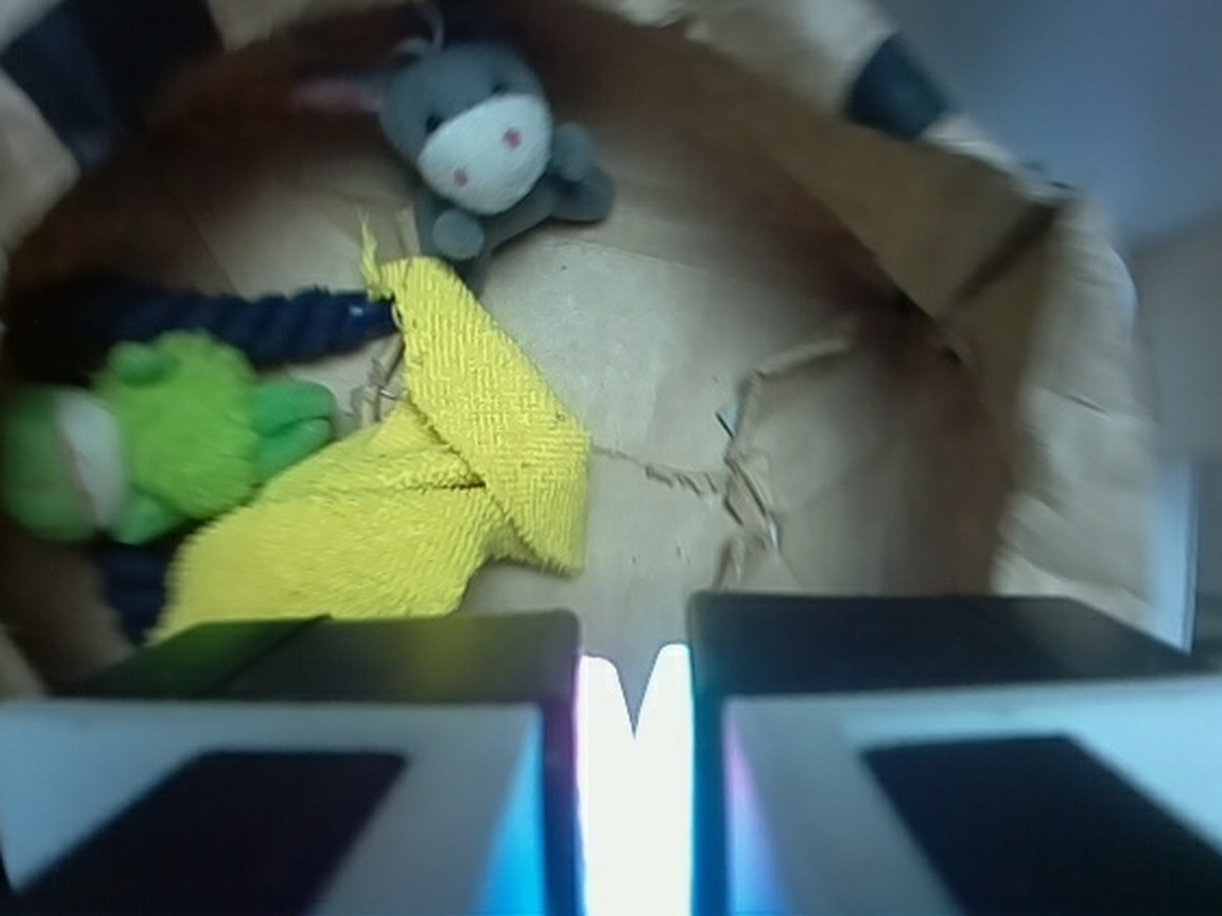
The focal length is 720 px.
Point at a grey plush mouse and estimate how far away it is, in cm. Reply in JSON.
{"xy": [463, 111], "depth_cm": 16.7}
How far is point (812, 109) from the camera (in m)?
0.139
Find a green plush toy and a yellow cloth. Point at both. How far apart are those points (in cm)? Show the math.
Green plush toy: pixel (179, 433), depth ≈ 16.5 cm
Yellow cloth: pixel (383, 526), depth ≈ 16.2 cm
Difference across the image ≈ 5.4 cm
Depth difference = 16.5 − 16.2 = 0.3 cm
Straight-line distance = √(difference across the image² + depth difference²) = √(5.4² + 0.3²) = 5.4 cm
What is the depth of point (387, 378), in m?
0.206
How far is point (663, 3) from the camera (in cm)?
14.6
